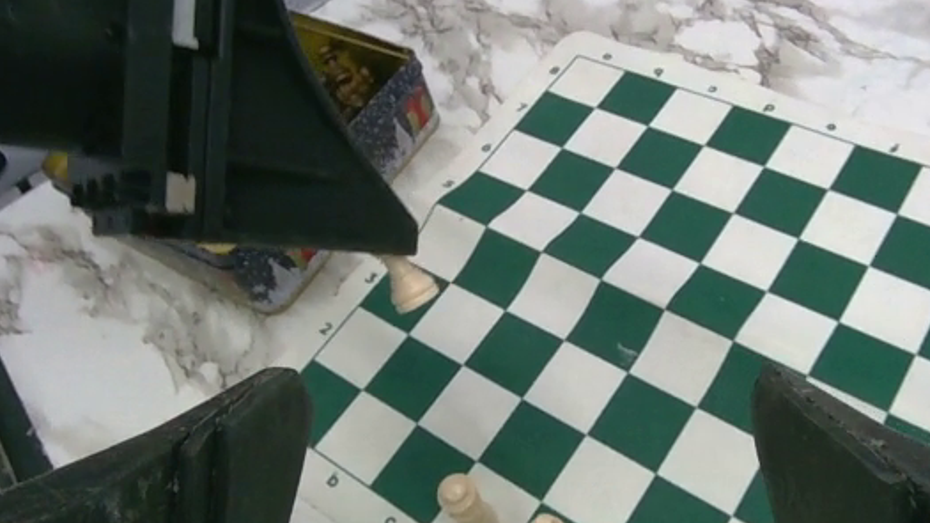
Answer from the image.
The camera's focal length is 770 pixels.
Does aligning the hand with the green-and-white checkered board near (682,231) involve moving right? -> Yes.
The green-and-white checkered board — how far ahead of the fingertips along the approach axis? -> ~0.207 metres.
